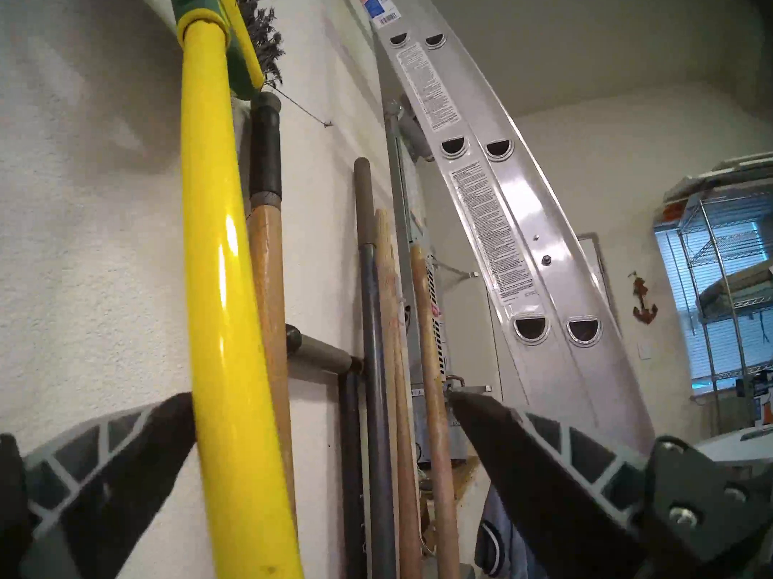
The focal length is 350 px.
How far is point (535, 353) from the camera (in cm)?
41.5
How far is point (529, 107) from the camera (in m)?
2.81
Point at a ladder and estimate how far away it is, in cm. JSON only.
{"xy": [573, 367], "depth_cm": 39.5}
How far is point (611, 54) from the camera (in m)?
2.14
